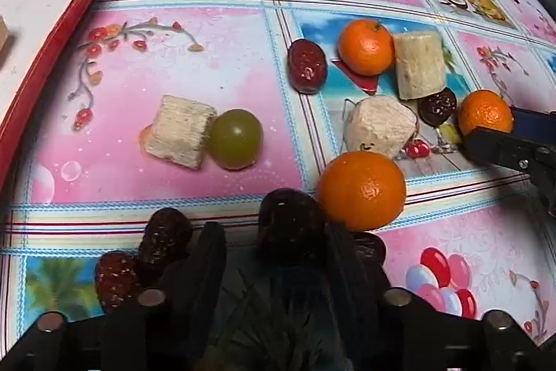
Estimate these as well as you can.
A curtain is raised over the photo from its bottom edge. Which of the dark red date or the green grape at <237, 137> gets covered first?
the dark red date
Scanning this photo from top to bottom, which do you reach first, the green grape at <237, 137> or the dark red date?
the green grape
